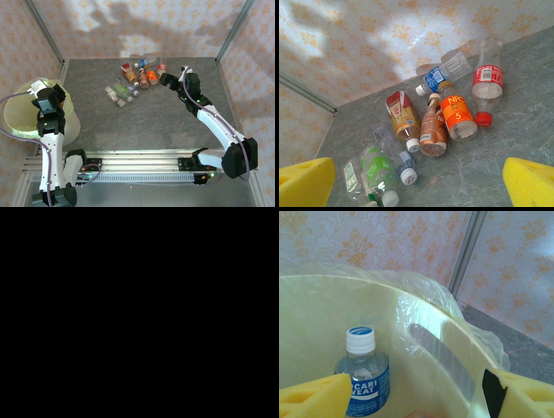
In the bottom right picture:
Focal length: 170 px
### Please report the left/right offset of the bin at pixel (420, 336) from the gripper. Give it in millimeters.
Right: 4 mm.

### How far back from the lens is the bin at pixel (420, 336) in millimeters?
158 mm.

